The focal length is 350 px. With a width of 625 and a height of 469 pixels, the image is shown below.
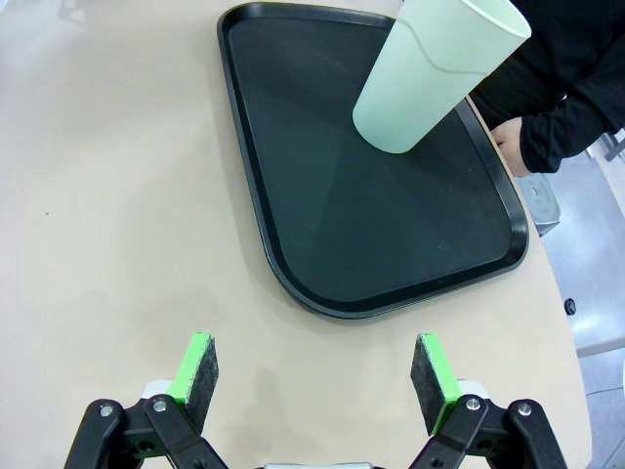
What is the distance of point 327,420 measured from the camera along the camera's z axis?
0.702 ft

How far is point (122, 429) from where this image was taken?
0.253 feet

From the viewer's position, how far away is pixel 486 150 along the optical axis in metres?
0.345

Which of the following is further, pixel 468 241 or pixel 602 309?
pixel 602 309

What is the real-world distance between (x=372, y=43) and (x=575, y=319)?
1755mm

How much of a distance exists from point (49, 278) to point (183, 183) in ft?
0.401

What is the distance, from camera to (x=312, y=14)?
0.355 meters

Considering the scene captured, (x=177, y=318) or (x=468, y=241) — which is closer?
(x=177, y=318)

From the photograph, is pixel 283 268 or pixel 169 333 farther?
pixel 283 268

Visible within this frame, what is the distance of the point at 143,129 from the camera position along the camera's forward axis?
254 millimetres

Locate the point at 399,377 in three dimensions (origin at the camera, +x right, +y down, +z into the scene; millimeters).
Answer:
(62, 97, 238)

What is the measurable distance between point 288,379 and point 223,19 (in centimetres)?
34.1

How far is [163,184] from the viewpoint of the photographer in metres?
0.243

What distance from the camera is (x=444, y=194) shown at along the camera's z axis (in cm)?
30.8

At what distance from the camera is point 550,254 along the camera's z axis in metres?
1.506

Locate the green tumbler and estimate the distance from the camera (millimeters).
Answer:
[435,73], 213 millimeters

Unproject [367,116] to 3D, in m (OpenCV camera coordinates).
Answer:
(0.046, -0.108, 0.287)

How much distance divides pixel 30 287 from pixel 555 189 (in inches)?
89.06
